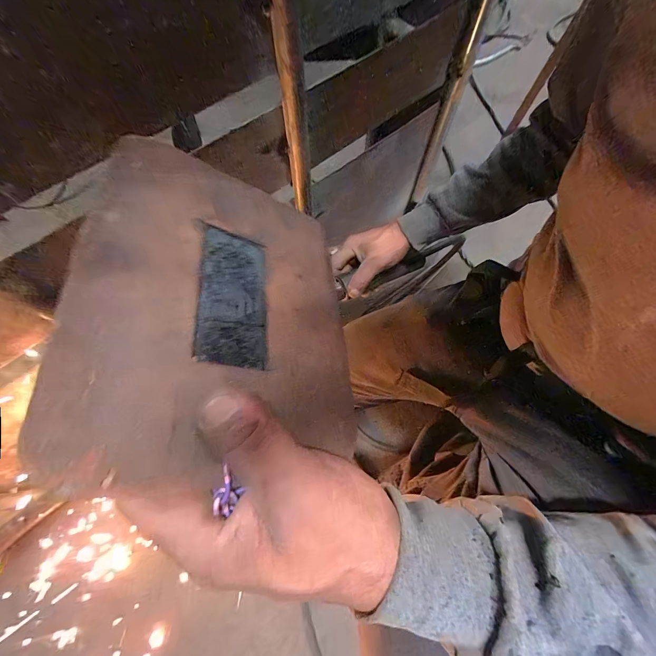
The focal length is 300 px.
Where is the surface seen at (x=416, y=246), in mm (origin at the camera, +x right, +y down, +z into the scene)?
(132, -123, 453)

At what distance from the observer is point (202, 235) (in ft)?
0.626

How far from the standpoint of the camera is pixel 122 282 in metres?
0.146

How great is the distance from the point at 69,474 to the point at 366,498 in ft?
0.365

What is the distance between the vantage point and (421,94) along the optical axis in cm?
48.6

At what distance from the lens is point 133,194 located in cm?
17.1

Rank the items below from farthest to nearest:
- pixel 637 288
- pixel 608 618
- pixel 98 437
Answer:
1. pixel 637 288
2. pixel 608 618
3. pixel 98 437

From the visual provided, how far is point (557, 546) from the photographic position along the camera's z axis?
0.508 ft

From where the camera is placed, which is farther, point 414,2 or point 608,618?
point 414,2

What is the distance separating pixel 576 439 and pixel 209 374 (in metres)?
0.342

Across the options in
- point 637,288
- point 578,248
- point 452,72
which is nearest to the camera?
point 637,288

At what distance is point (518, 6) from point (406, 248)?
4.407 ft

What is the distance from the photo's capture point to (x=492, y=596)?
14.0cm

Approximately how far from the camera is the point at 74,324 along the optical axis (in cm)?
12.4

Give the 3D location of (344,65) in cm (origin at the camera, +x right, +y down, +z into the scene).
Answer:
(1.9, -30.4, 35.1)

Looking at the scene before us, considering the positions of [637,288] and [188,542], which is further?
[637,288]

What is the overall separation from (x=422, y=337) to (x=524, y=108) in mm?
563

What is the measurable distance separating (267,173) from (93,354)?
331mm

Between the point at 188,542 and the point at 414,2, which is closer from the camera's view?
the point at 188,542

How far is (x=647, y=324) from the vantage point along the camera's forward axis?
0.648ft

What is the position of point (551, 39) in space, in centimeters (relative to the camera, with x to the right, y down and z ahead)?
(88.6, -114.1, 120.0)

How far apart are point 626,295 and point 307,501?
249mm

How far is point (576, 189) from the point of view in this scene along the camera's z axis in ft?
0.797
